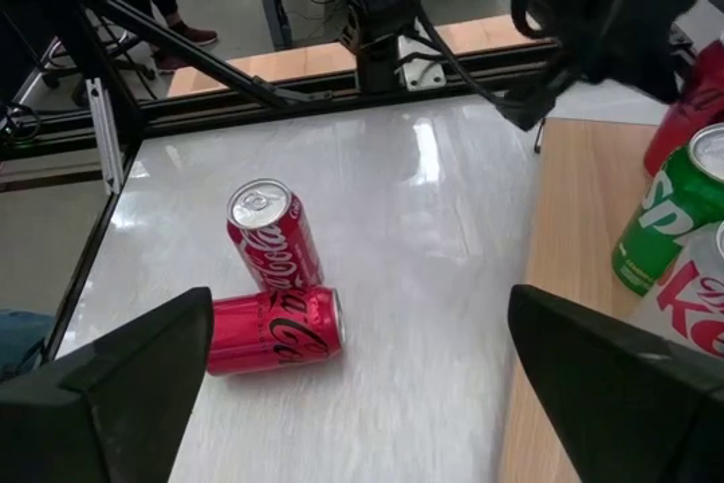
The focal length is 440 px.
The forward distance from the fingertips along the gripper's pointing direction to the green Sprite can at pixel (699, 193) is 155mm.
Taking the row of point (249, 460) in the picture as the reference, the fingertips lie above it.
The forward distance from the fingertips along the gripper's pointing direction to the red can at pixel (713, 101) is 237mm.
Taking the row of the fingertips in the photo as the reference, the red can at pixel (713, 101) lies above it.
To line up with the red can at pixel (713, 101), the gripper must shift right.
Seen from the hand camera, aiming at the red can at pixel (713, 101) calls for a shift up.
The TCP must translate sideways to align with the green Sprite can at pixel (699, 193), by 214mm right.
